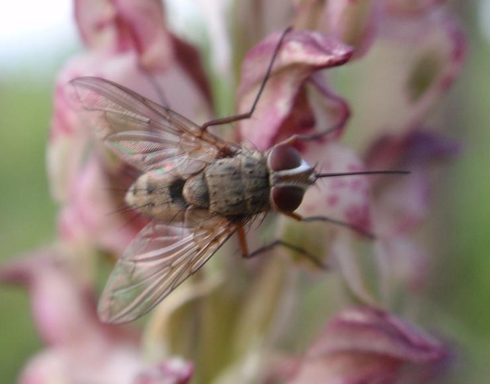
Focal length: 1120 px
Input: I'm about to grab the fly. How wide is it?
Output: 1.0cm.
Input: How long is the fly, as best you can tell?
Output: 1.5cm.
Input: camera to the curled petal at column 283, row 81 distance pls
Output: 5.4cm.
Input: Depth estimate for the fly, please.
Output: 5.9cm.
